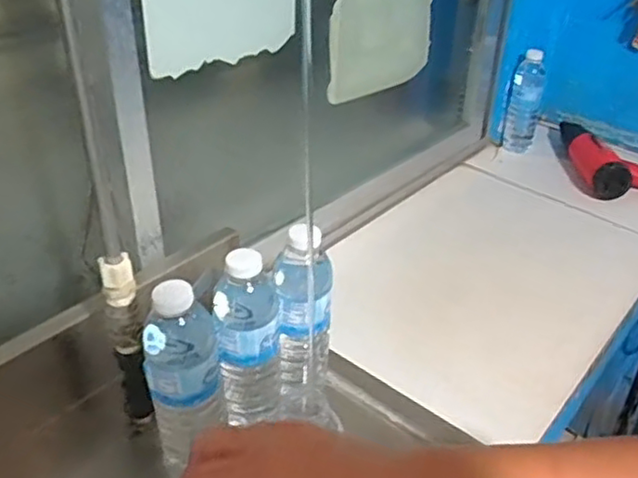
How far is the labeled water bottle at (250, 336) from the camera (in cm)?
60.9
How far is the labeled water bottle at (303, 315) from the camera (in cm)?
65.5
